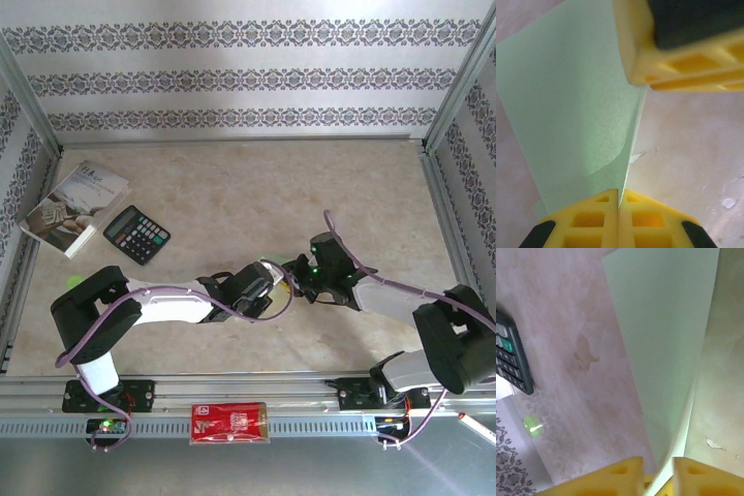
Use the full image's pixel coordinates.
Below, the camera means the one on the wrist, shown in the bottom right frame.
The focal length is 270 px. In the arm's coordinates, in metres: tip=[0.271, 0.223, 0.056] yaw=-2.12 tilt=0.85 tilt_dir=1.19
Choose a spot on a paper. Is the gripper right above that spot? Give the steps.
Paper: at (670, 325)
Going straight down, the gripper lands at: (735, 410)
Offset right in the image: about -0.041 m
Offset up in the image: about 0.028 m
Image right, in the arm's axes = (cos(yaw), sin(yaw)) = (cos(-2.12), sin(-2.12)) = (-0.522, -0.853)
Image up, in the arm's axes = (-sin(yaw), cos(yaw)) = (0.853, -0.522)
Move = offset right * image right + offset up * image up = -0.041 * (-0.522, -0.853) + 0.028 * (0.853, -0.522) = (0.045, 0.020) m
Target = tip + move = (0.271, 0.223) + (0.045, 0.020) = (0.316, 0.243) m
Distance to move = sqrt(0.045^2 + 0.020^2) = 0.049 m
Lined up (within 0.02 m)? 0.049 >= 0.02, so no
